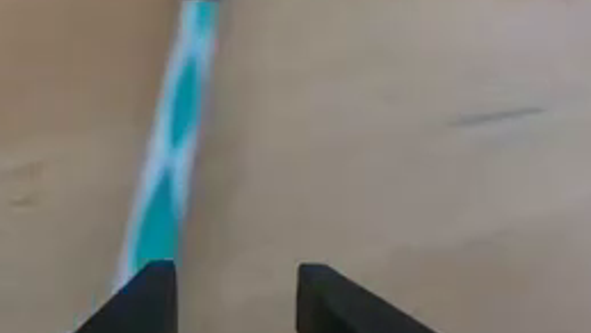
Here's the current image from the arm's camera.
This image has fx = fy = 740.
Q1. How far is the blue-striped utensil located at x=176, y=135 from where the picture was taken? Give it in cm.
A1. 15.8 centimetres

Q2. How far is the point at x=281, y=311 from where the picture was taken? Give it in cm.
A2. 16.4 centimetres

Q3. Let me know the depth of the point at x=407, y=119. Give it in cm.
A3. 16.4 centimetres

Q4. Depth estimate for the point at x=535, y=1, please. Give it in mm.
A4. 165 millimetres

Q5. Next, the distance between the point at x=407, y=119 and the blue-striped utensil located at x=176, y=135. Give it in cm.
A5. 4.9 centimetres

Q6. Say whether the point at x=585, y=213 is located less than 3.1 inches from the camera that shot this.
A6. no

